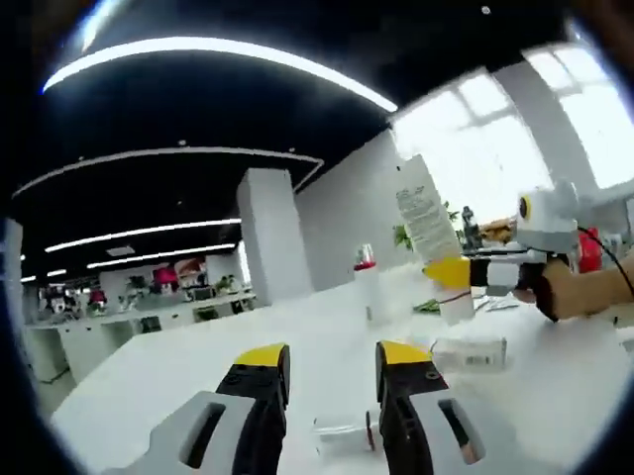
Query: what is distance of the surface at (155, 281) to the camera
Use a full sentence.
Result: The estimated depth of the surface at (155, 281) from the camera is 3.520 m.
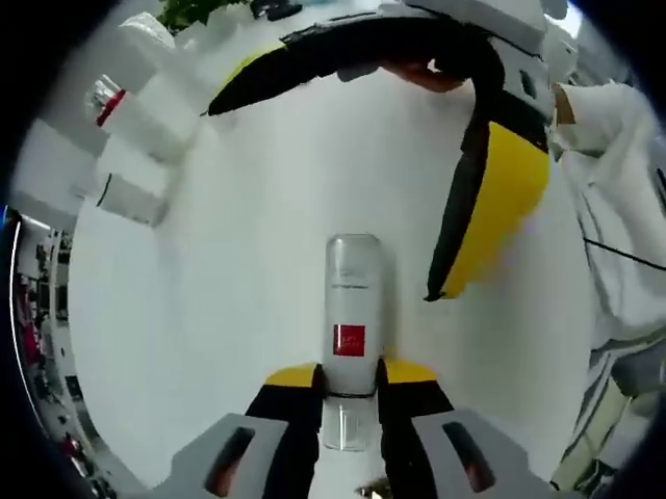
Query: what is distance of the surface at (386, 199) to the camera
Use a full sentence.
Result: The estimated depth of the surface at (386, 199) from the camera is 0.142 m.
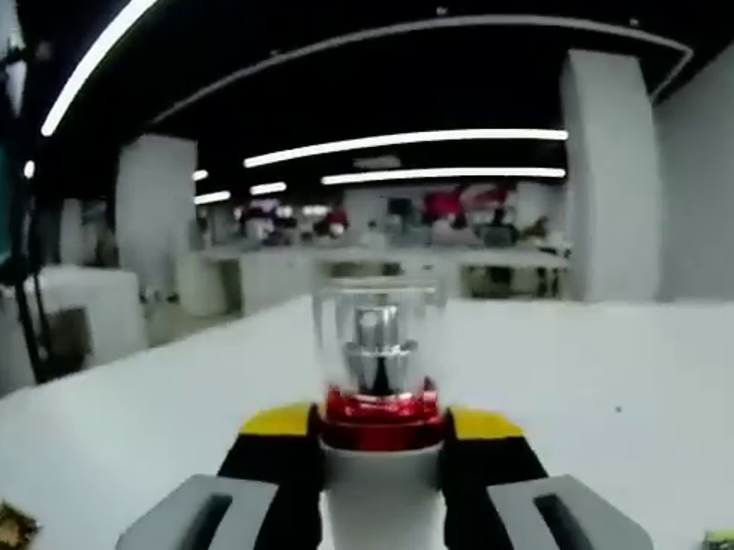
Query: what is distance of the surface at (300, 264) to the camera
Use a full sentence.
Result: The estimated depth of the surface at (300, 264) from the camera is 2.712 m.
